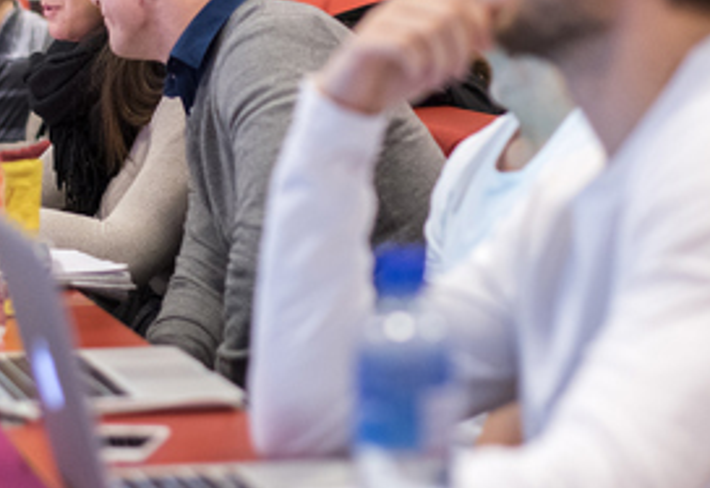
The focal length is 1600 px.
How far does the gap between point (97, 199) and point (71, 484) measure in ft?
5.26

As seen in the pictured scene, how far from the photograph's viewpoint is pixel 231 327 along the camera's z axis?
2107 mm

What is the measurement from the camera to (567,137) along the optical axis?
1582 millimetres

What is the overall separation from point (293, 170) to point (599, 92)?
245 millimetres

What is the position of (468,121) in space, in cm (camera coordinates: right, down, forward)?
(21, -23, 301)

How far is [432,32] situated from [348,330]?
26 cm

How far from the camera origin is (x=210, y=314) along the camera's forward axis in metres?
2.29

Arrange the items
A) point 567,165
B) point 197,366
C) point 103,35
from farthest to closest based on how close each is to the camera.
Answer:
point 103,35 → point 197,366 → point 567,165

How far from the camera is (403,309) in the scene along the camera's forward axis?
1.00 meters

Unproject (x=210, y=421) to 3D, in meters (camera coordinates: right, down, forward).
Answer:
(-0.14, 0.17, 1.54)

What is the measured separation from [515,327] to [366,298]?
0.14 meters

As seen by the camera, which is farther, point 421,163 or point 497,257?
point 421,163

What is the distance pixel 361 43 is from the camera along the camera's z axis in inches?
46.3

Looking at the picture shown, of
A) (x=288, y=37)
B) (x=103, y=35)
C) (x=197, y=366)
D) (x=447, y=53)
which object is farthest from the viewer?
(x=103, y=35)

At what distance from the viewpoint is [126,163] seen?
2.73 meters

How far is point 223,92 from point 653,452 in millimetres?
1316

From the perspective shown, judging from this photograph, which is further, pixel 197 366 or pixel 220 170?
pixel 220 170

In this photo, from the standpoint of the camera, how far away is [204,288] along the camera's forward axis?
7.58 feet

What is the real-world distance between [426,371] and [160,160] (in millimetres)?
1688

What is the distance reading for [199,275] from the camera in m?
2.32

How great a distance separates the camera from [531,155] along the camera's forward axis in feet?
5.66

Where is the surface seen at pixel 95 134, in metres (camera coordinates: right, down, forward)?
(-0.46, -0.19, 2.82)

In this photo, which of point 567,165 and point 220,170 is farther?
point 220,170
